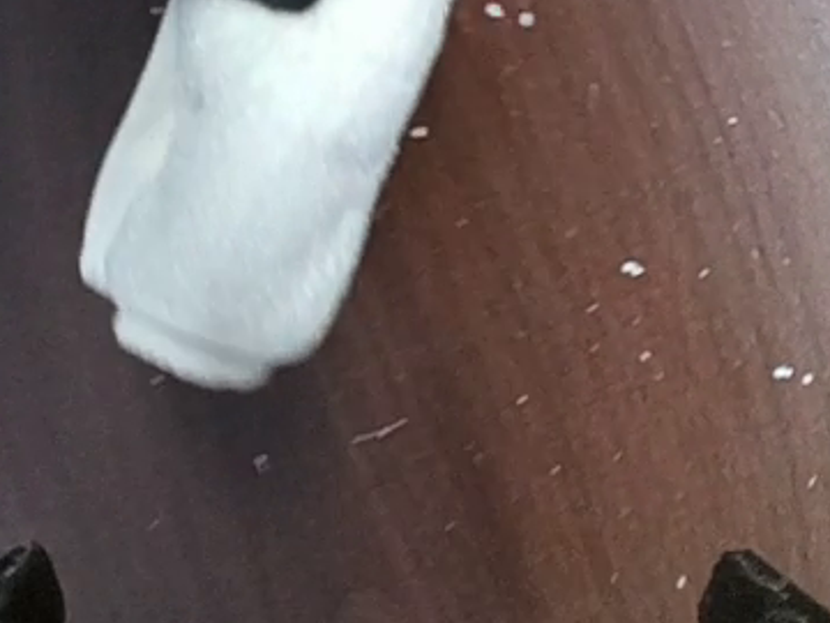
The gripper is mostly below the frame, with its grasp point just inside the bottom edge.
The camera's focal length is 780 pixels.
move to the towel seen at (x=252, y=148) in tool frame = 2.5 cm to the left, 3.6 cm up and 7.5 cm forward
